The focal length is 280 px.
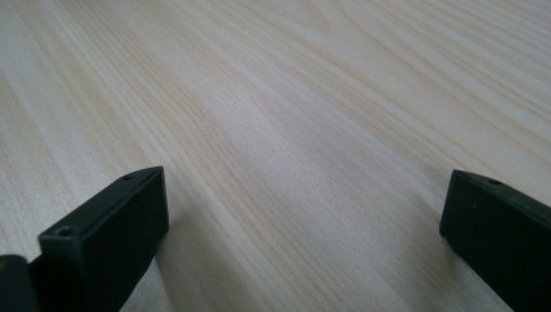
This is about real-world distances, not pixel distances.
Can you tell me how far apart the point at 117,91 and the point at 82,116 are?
0.018 meters

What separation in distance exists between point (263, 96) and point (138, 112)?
5.3cm

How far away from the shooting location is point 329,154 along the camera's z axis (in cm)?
10.9

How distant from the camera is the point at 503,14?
14.6cm

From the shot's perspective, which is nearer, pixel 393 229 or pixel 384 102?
pixel 393 229

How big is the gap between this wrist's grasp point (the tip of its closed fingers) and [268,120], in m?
0.024

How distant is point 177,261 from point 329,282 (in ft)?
0.162

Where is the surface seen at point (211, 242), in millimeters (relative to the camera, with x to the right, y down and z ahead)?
(-21, 29, 94)

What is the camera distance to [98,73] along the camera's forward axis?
129mm

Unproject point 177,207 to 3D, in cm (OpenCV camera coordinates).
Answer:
(-3.5, 1.8, 10.0)

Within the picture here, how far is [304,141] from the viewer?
11.2 cm

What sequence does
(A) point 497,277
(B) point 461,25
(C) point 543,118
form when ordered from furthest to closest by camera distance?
1. (B) point 461,25
2. (C) point 543,118
3. (A) point 497,277

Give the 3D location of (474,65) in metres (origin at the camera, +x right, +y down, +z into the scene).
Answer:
(0.093, -0.042, 0.130)

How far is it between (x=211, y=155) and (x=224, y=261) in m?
0.040

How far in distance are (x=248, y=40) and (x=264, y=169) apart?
0.070 metres

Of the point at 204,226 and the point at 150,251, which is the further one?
the point at 204,226

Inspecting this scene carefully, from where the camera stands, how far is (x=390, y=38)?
139 millimetres

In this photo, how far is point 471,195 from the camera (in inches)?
2.87

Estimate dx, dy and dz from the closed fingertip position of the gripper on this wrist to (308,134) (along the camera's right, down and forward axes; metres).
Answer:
(0.005, -0.015, 0.001)

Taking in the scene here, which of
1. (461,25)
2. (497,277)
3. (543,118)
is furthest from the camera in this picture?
(461,25)

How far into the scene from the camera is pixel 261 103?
0.120 metres

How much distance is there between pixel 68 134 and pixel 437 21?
0.181 m

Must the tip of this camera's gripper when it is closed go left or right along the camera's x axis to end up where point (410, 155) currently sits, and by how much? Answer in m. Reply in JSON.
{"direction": "right", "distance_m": 0.043}

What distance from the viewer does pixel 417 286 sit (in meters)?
0.088

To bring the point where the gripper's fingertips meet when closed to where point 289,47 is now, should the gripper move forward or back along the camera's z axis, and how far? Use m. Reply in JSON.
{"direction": "forward", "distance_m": 0.023}

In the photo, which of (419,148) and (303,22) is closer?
(419,148)

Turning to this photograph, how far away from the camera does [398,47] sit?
0.136 metres
